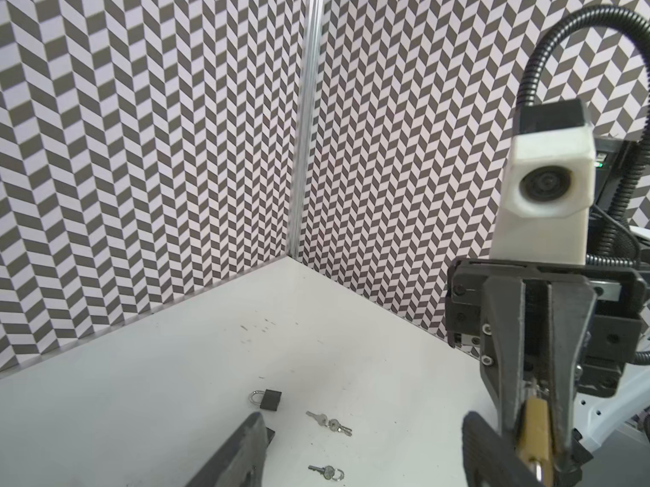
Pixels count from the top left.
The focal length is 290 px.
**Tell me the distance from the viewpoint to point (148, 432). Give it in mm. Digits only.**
434

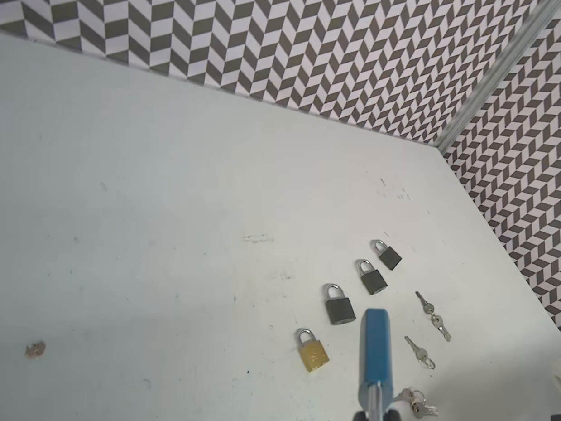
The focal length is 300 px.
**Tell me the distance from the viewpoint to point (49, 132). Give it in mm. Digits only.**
411

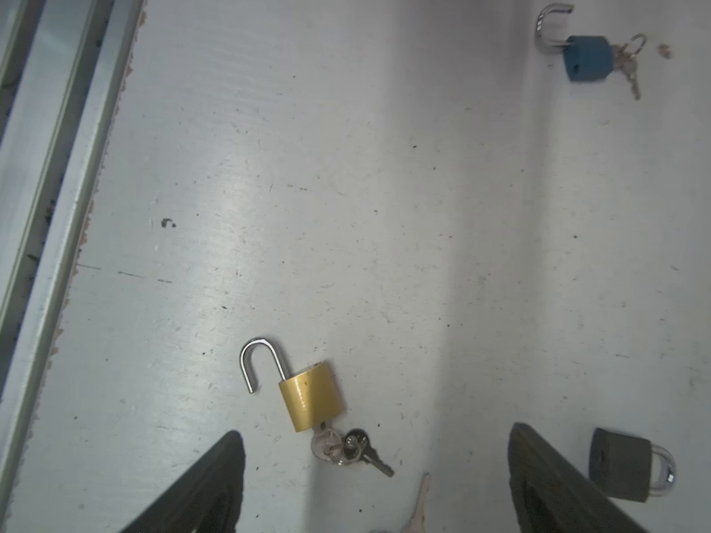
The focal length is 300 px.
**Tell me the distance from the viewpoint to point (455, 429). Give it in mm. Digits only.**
155

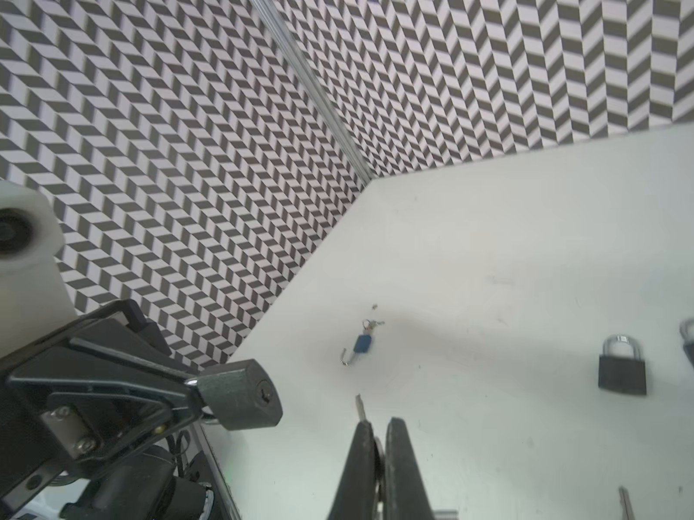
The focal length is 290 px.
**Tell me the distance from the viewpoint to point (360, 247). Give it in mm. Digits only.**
657

